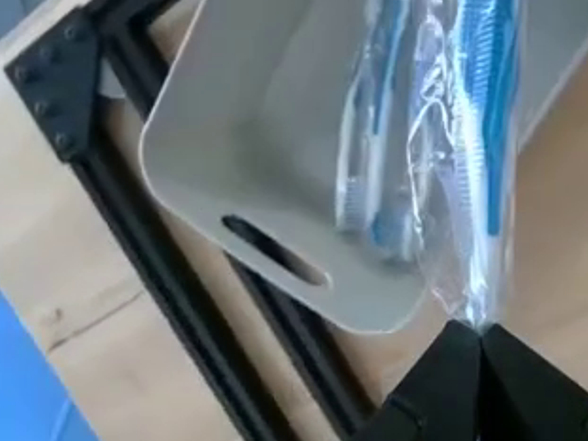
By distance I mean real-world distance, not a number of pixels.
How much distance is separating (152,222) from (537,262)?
0.21m

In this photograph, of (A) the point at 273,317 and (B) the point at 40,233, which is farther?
(B) the point at 40,233

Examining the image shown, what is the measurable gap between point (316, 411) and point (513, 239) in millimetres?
148

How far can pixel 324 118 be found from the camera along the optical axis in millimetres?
300

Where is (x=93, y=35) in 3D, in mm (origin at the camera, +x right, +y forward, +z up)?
(-99, 341, 94)

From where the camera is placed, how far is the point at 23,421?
5.536 ft

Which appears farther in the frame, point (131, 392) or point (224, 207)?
point (131, 392)

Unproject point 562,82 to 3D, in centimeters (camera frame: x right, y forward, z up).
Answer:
(10.4, 22.6, 5.4)

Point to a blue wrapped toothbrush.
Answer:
(483, 89)

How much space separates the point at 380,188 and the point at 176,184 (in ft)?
0.30

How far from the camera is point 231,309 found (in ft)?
1.18

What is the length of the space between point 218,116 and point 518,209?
0.494 ft

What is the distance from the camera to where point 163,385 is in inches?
15.33

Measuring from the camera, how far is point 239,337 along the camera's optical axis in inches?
14.24

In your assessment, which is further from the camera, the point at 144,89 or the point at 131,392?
the point at 131,392

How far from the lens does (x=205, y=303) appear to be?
0.36m

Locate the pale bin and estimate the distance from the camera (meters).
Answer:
(303, 135), 0.307 meters

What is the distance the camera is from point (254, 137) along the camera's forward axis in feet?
1.02

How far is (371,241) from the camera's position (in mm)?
293
